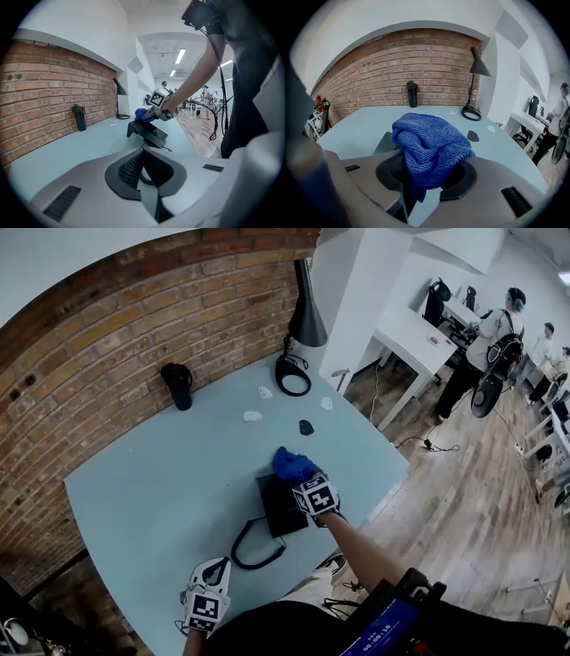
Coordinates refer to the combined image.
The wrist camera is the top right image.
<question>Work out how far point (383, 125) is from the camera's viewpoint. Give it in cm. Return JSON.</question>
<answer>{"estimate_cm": 33.3}</answer>
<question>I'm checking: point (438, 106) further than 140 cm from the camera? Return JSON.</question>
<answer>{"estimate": false}</answer>
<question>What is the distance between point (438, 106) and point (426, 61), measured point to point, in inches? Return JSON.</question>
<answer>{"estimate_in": 15.4}</answer>
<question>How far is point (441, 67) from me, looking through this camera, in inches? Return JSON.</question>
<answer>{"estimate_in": 19.1}</answer>
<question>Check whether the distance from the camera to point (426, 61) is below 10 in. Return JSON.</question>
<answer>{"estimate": false}</answer>
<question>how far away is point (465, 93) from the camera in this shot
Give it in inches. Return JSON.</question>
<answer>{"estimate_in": 22.6}</answer>
